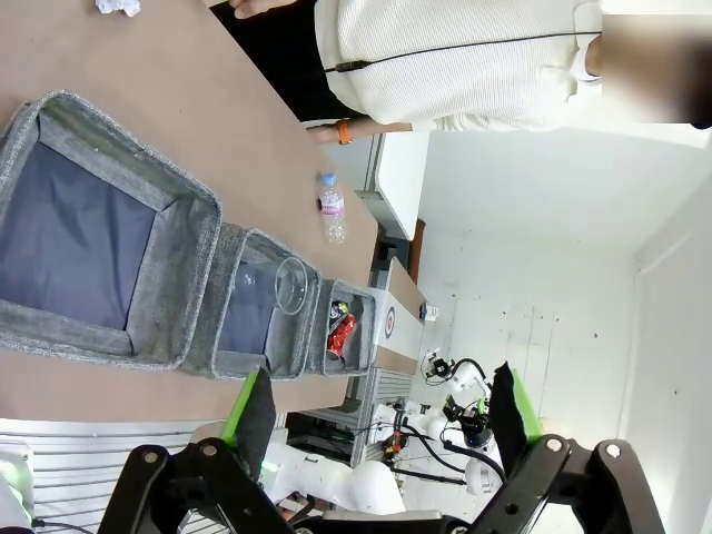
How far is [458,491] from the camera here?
3083 millimetres

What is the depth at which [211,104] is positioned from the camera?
1.797 ft

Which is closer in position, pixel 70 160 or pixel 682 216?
pixel 70 160

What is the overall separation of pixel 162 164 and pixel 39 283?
0.188 metres

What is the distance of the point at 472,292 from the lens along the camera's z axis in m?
3.594

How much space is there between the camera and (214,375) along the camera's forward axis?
0.521 meters

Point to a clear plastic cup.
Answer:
(293, 285)

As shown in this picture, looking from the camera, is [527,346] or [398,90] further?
[527,346]

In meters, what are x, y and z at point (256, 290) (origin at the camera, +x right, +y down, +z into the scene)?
(-0.188, 0.034, 0.717)

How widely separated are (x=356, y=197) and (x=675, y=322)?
8.336ft

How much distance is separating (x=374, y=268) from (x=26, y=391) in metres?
1.915

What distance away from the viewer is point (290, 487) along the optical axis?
0.933 meters

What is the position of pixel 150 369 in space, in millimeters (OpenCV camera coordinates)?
(-234, 109, 401)

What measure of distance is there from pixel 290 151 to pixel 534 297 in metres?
3.154

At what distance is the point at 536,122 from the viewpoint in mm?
717

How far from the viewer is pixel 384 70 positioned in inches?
26.97

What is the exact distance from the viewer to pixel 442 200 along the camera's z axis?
10.771 feet
